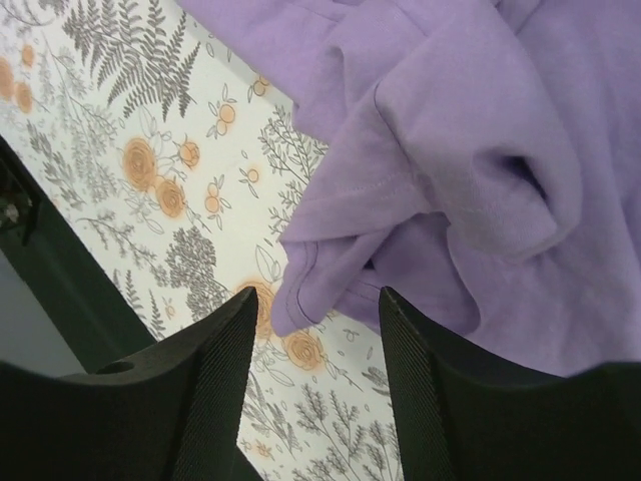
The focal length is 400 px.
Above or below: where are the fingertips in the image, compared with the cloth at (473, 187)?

Below.

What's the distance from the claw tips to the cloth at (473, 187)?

0.068 meters.

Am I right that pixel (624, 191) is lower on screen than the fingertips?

No.

